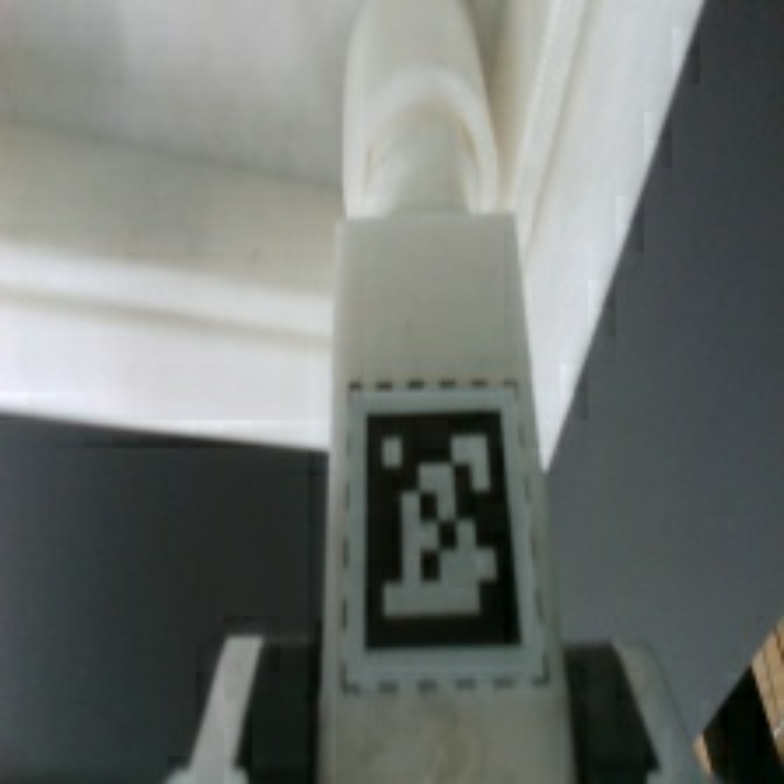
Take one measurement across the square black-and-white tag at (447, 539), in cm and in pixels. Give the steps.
Physical size ≈ 2.2 cm
Opposite edges: (351, 539), (526, 539)
Apparent size = 526 - 351 = 175 px
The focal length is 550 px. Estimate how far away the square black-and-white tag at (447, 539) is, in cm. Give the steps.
Depth = focal length * physical size / apparent size = 550 * 2.2 / 175 = 6.9 cm
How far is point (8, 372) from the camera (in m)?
0.133
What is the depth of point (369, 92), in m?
0.099
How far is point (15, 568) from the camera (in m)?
0.214
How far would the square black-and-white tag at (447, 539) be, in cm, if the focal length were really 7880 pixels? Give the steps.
Depth = focal length * physical size / apparent size = 7880 * 2.2 / 175 = 99.1 cm
